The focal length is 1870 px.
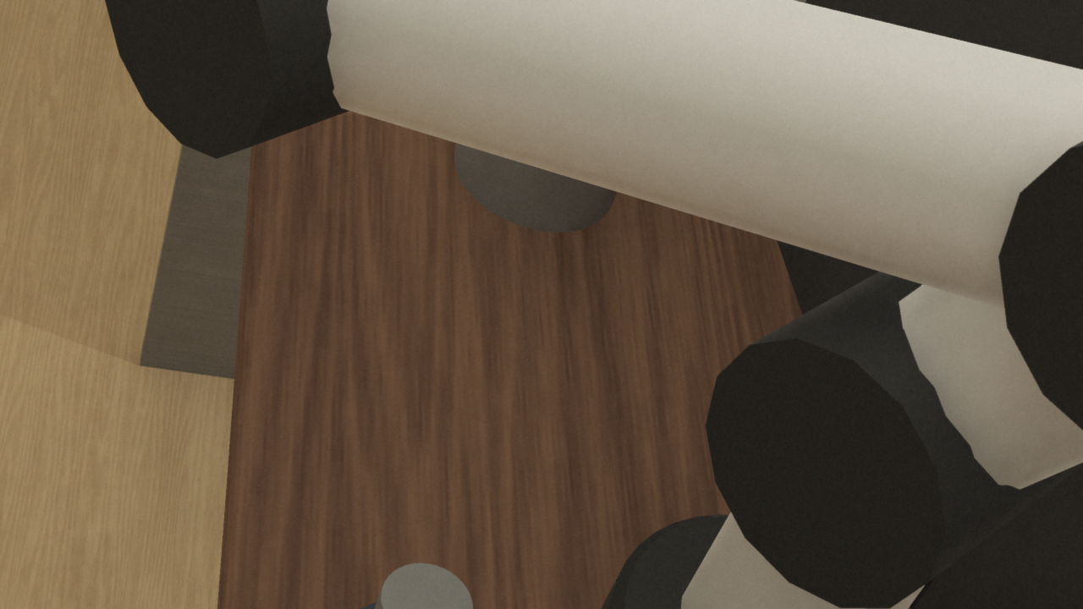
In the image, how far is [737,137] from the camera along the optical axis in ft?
1.82

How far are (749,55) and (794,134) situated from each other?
30 millimetres

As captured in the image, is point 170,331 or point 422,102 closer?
point 422,102

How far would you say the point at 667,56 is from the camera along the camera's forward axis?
0.57 m

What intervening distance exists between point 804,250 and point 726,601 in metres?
0.28

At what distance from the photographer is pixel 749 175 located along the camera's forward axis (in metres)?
0.56

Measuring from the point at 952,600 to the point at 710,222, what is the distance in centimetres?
24.0

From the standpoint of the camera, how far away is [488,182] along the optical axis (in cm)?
89.9

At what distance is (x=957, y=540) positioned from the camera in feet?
1.92

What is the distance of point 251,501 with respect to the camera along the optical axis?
0.75 metres

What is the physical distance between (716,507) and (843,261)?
0.471 feet

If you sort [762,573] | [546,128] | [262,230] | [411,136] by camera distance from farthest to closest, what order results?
[411,136] → [262,230] → [762,573] → [546,128]

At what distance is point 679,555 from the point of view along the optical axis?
74.5 cm

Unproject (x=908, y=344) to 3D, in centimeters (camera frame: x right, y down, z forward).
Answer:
(11.5, 1.3, 58.7)

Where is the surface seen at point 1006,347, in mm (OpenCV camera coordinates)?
(137, 13, 552)

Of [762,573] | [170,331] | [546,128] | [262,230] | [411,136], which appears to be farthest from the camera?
[170,331]

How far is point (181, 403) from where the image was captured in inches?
65.45

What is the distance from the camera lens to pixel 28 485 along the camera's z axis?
5.106 feet

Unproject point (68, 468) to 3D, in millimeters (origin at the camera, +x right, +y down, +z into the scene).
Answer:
(-400, 138, 1580)

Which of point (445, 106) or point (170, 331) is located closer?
point (445, 106)

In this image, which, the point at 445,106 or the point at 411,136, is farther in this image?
the point at 411,136

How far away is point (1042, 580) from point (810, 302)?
18.2cm

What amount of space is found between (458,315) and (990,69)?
36.5cm
